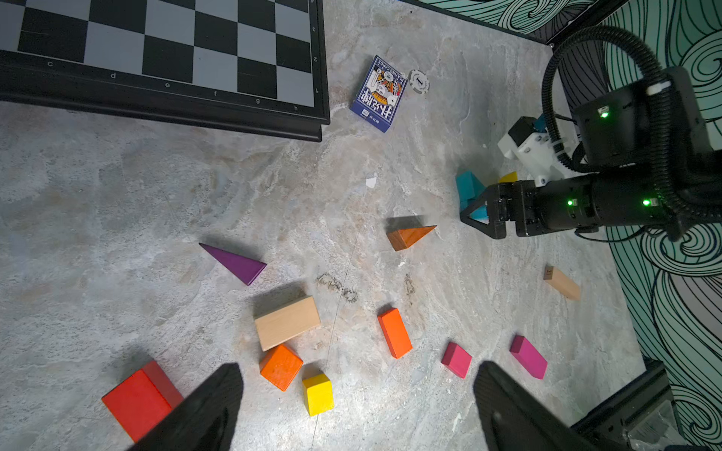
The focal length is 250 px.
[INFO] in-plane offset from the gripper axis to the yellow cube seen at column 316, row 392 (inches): left: 2, down: 6
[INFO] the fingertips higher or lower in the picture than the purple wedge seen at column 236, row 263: lower
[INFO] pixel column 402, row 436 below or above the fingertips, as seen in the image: below
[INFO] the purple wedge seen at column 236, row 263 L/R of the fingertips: left
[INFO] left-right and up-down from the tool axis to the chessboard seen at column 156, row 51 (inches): left: 7, up: 5
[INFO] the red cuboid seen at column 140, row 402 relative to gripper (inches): left: 7, down: 4, forward: 2
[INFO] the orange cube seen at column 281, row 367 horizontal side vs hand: left
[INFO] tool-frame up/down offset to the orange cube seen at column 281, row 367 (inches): down: 5
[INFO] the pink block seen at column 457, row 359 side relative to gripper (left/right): right
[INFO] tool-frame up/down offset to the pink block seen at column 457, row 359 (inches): down: 8
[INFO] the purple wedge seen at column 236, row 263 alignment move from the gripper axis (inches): left: 4, down: 2
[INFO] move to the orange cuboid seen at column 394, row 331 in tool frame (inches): right: 2, down: 6, forward: 6
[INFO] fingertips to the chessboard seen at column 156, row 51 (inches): 12
